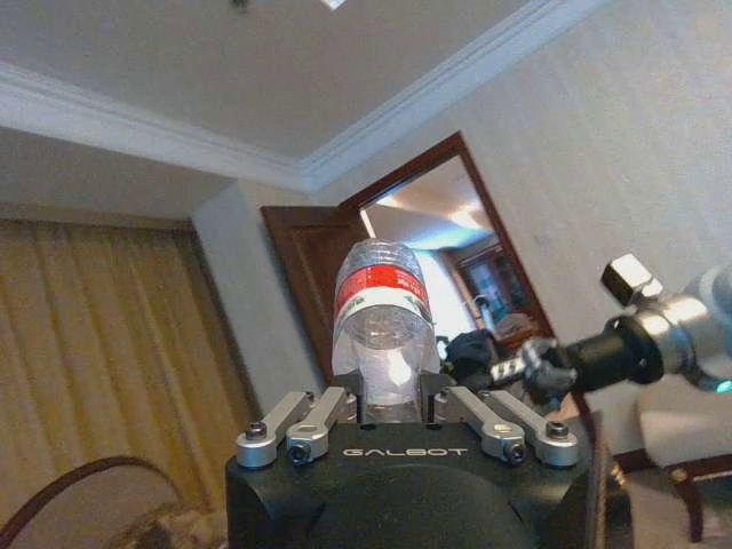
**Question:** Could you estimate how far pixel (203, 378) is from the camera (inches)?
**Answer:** Roughly 110.0 in from the viewpoint.

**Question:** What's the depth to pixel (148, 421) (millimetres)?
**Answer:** Pixel (148, 421) sits about 2381 mm away.

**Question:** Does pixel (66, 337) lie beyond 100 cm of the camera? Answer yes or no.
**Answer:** Yes.

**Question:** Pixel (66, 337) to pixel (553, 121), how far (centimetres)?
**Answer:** Approximately 274.9 cm.

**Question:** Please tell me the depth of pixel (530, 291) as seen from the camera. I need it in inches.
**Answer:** Around 99.7 in.

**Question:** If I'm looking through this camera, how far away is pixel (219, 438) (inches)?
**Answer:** Somewhere near 106.4 in.

